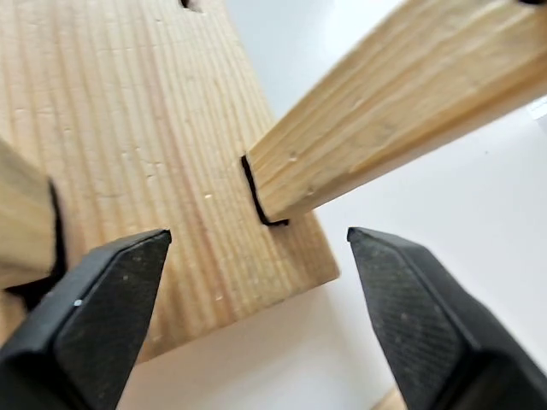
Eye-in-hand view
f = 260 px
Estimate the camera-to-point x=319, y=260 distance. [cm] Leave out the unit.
13.1
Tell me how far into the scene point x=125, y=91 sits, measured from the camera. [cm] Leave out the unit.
12.0
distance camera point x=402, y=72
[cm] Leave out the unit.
7.0
